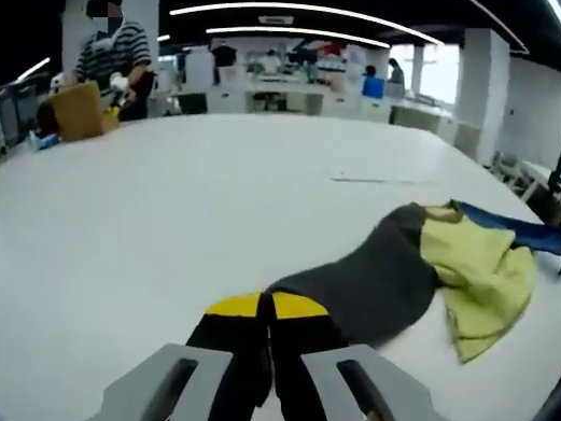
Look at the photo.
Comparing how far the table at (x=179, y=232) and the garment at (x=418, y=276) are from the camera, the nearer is the garment.
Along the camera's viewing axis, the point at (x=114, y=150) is 58.0 centimeters out.
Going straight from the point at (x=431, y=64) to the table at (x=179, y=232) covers 639.0 centimeters.
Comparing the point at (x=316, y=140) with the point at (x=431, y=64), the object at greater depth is the point at (x=431, y=64).
